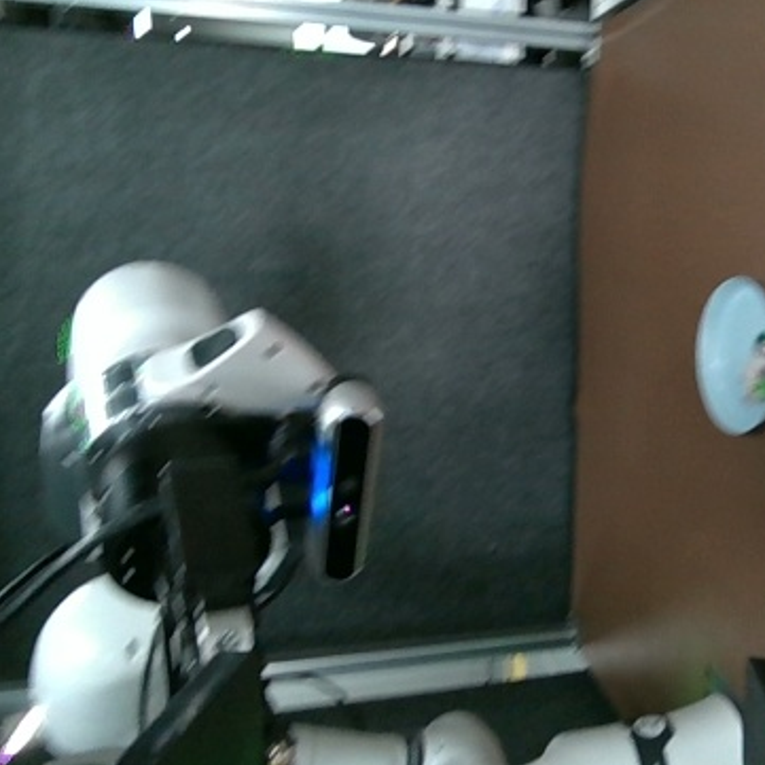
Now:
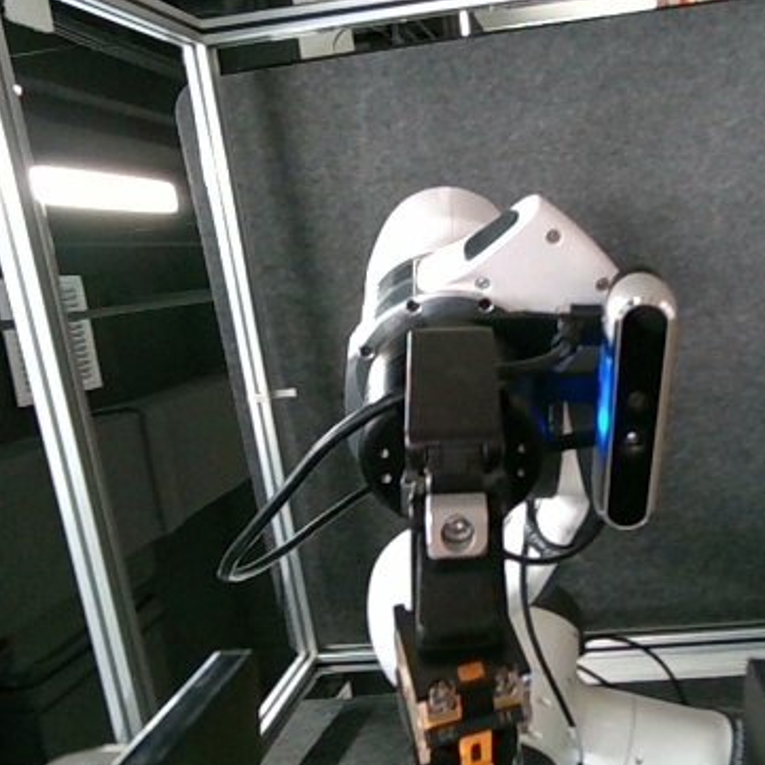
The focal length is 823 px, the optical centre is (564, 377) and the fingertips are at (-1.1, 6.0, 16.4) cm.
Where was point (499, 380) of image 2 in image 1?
[241, 499]
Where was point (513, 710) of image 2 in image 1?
out of view
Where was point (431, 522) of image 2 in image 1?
[206, 635]
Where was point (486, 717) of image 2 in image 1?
out of view
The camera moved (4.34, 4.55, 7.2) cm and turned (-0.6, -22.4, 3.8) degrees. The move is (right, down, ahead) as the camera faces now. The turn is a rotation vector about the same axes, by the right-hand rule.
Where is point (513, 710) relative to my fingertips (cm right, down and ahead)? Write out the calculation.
Match in image 1: out of view, so can't triangulate
Depth by eye: about 25.4 cm
Right of the camera = (x - centre x) * depth / focal length = (513 - 564) * 25.4 / 823 = -1.6 cm
Down from the camera = (y - centre y) * depth / focal length = (710 - 377) * 25.4 / 823 = 10.3 cm
Offset = (right, down, depth) - fingertips = (-1.6, 10.3, 25.4) - (-1.1, 6.0, 16.4) = (-0.5, 4.3, 9.0) cm
Would the fingertips close on that exact spot? no
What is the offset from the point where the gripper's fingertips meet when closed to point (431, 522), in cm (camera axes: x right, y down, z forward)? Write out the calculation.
Match in image 1: (206, 635)
Lens distortion: small
With the camera's turn undone = (206, 635) rotated by (0.6, 22.4, -3.8) degrees = (564, 616)
Disparity in x = 564 - 431 = 133 px
Pixels from centre = 564 - 564 = 0 px
Depth = (focal length * move right - pixels from centre * move ahead) / disparity = (823 * 4.34 - 0 * 7.2) / 133 = (3571.82 - 0) / 133 = 3571.82 / 133 = 26.9 cm
Right of the camera = (x - centre x) * depth / focal length = (431 - 564) * 26.9 / 823 = -4.3 cm
Down from the camera = (y - centre y) * depth / focal length = (522 - 377) * 26.9 / 823 = 4.7 cm
Offset = (right, down, depth) - fingertips = (-4.3, 4.7, 26.9) - (-1.1, 6.0, 16.4) = (-3.2, -1.3, 10.5) cm
Would the fingertips close on that exact spot? no
